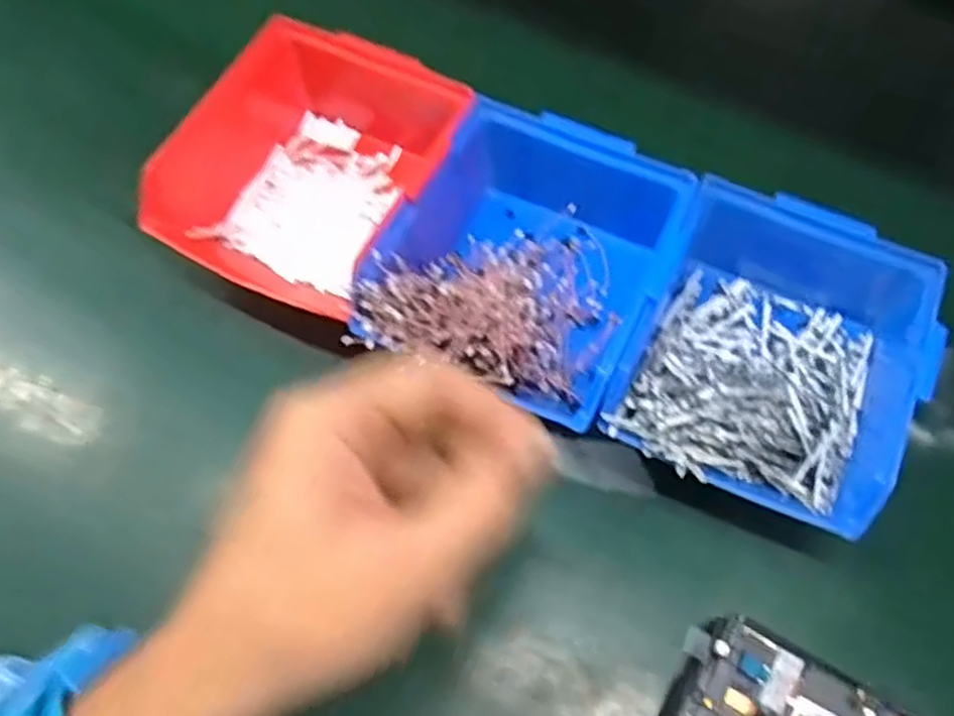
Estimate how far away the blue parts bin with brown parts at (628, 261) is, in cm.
38.3
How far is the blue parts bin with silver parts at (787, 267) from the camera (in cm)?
37.4
